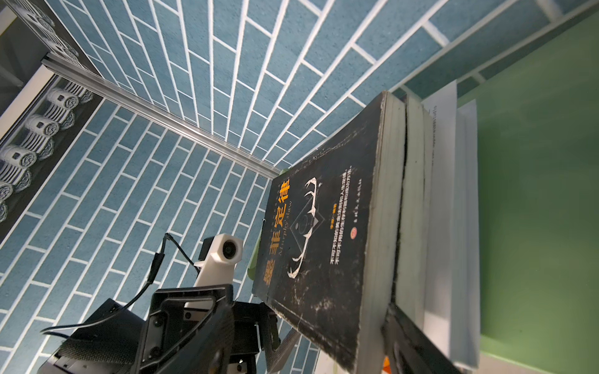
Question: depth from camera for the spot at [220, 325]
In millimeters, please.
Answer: 81 mm

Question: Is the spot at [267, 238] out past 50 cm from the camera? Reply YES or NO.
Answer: NO

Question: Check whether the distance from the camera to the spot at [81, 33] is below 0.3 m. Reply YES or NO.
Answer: NO

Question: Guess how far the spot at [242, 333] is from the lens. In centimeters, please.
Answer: 21.0 cm

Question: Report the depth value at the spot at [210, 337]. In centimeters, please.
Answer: 7.4 cm

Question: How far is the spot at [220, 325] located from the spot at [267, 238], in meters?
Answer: 0.178 m

